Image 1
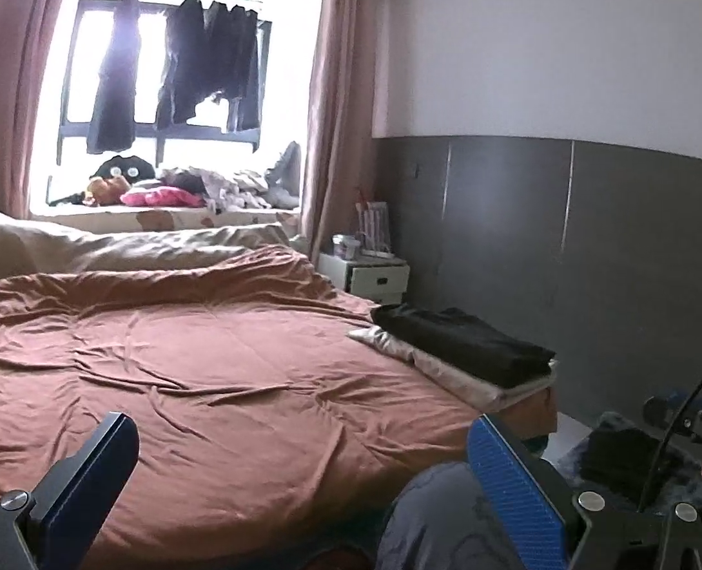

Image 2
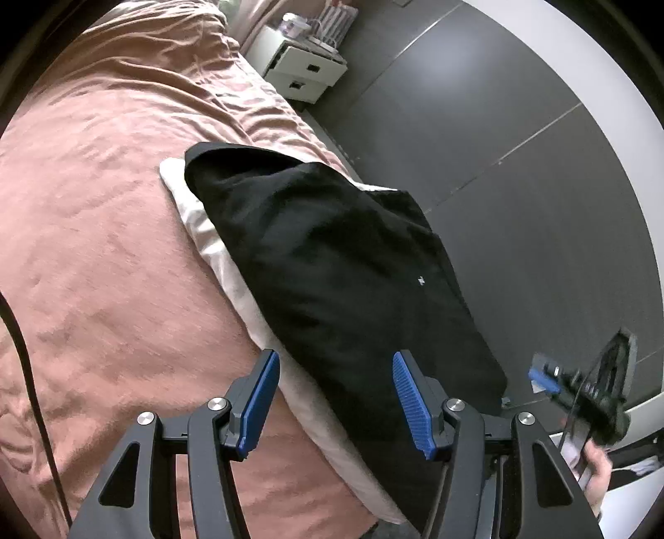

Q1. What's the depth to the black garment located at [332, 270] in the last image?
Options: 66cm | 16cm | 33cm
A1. 16cm

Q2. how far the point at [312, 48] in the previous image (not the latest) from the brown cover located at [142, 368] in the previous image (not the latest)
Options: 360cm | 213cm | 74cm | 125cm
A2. 213cm

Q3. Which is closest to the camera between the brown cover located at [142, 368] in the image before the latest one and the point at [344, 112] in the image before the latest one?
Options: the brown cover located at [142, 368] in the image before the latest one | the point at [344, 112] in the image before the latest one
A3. the brown cover located at [142, 368] in the image before the latest one

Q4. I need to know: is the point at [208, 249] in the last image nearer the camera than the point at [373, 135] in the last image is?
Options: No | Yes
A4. Yes

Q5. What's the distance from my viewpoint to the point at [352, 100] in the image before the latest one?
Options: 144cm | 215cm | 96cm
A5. 215cm

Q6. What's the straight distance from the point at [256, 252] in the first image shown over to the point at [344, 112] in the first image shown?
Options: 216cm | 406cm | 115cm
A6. 115cm

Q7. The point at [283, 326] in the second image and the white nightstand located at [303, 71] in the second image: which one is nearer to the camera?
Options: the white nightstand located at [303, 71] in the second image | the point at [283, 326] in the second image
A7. the point at [283, 326] in the second image

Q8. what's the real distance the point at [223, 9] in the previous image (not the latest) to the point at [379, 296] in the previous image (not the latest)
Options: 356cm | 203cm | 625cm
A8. 203cm

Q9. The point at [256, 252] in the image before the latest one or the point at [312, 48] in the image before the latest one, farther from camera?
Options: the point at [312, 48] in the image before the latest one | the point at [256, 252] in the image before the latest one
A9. the point at [312, 48] in the image before the latest one

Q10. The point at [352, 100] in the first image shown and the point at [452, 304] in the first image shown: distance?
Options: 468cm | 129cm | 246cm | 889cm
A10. 129cm

